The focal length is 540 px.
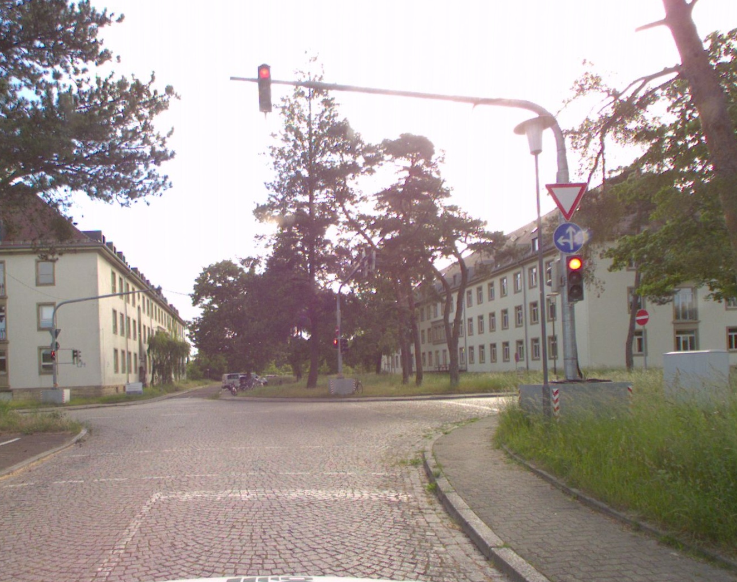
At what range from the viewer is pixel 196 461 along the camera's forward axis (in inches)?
347

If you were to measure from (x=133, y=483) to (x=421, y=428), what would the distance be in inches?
352

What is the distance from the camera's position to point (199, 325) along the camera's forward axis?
165 feet

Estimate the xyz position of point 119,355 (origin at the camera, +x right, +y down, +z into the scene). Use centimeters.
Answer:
(-2264, 551, 4574)

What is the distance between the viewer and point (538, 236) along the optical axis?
981cm

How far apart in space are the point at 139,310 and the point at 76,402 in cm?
2767

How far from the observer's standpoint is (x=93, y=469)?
8.34 metres

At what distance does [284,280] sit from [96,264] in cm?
1655

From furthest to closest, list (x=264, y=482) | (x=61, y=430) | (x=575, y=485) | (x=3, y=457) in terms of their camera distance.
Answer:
1. (x=61, y=430)
2. (x=3, y=457)
3. (x=264, y=482)
4. (x=575, y=485)

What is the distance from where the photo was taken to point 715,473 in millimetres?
4748

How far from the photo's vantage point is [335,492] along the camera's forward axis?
6.68 m

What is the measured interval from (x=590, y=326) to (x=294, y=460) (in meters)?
44.3

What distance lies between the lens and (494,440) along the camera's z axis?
1086cm

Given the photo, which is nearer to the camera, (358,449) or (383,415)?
(358,449)

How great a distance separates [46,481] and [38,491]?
2.52 ft

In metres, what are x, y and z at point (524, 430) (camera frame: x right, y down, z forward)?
(2.57, 2.38, 9.67)

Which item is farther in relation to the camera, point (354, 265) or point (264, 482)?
point (354, 265)

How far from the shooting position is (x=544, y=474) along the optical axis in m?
7.25

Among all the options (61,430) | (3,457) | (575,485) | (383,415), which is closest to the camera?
(575,485)

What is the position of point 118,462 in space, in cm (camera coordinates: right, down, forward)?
(-456, 305, 894)

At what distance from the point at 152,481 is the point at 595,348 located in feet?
153

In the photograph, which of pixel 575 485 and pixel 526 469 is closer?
pixel 575 485

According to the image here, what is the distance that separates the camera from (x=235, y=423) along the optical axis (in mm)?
16268
